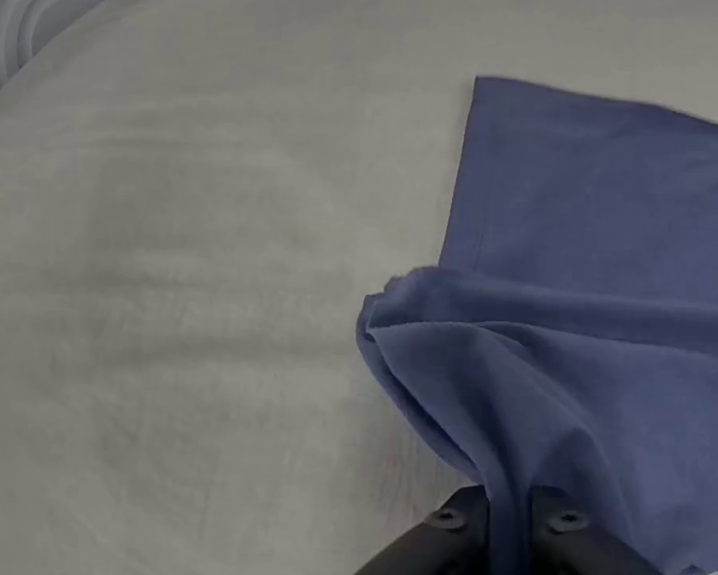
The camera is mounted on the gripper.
How far from the camera would you say the spot at column 414, row 302 is?
a. 10.0 cm
b. 19.7 cm
c. 2.6 cm
d. 5.0 cm
Answer: b
How far from the camera would you say the spot at column 294, row 142 is?
a. 30.2 cm
b. 57.4 cm
Answer: a
How far from the camera would you say the spot at column 238, row 522 is?
a. 8.1 cm
b. 16.5 cm
Answer: b
How far from the camera would you say the spot at column 414, row 1 is?
a. 91.7 cm
b. 46.4 cm
c. 23.5 cm
d. 11.9 cm
Answer: b
How far from the camera would you say the spot at column 332, row 128 is?
a. 10.7 cm
b. 51.4 cm
c. 30.5 cm
d. 18.1 cm
Answer: c
How far from the camera would you say the spot at column 682, row 245 is?
a. 34.0 cm
b. 19.8 cm
c. 58.3 cm
Answer: b
Can you tell how far the spot at column 326, row 523 is from the camera?
a. 7.3 cm
b. 15.9 cm
Answer: b
